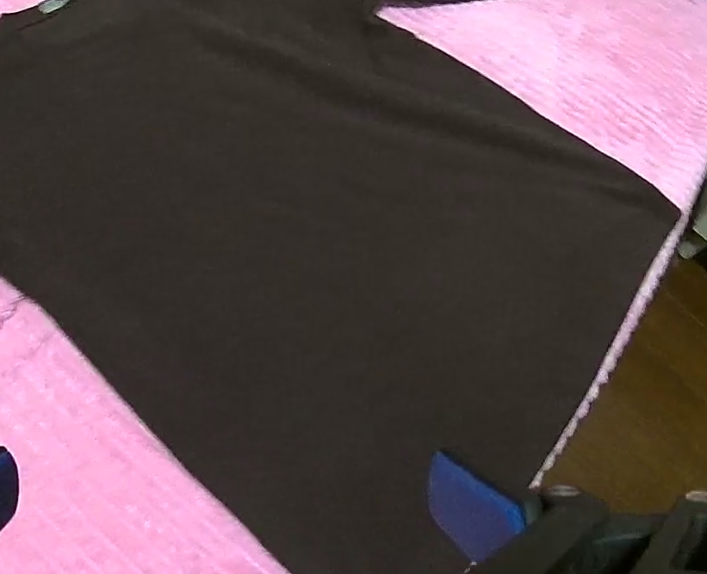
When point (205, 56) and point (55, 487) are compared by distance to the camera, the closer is point (55, 487).
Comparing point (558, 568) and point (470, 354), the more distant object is point (470, 354).
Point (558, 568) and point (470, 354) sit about 0.393 meters from each other.
